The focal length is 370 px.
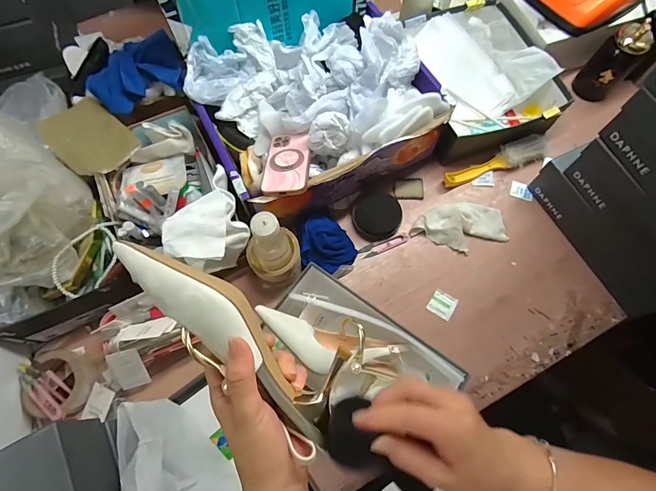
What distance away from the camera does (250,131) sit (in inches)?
25.31

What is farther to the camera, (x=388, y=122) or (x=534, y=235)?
(x=534, y=235)

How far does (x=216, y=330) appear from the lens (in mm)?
285

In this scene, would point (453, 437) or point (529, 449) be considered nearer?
point (453, 437)

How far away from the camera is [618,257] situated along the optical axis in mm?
601

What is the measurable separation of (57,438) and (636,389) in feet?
3.987

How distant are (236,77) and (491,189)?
529 millimetres

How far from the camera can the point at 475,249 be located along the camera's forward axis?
69.5 cm

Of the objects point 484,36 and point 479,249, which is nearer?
point 479,249

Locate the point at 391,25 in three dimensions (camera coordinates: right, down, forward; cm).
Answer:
(10.5, -36.7, 61.4)

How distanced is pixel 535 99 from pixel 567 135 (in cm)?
10.1

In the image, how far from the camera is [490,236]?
27.36 inches

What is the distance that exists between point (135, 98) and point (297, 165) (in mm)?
344

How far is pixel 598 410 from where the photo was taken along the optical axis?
1074 mm

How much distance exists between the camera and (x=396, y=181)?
742 mm

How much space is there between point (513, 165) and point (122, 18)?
99.1 centimetres

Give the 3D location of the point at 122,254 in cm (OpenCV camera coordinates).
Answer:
(-17.9, 0.8, 32.0)

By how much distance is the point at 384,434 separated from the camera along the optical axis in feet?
0.888

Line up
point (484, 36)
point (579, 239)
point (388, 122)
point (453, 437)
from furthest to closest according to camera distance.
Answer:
point (484, 36), point (579, 239), point (388, 122), point (453, 437)

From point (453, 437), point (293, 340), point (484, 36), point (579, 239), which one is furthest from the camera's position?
point (484, 36)

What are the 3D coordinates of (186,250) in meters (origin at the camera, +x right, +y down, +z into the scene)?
(-0.217, 0.008, 0.568)

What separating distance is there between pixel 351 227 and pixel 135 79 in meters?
0.466

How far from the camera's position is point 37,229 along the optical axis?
0.507 metres
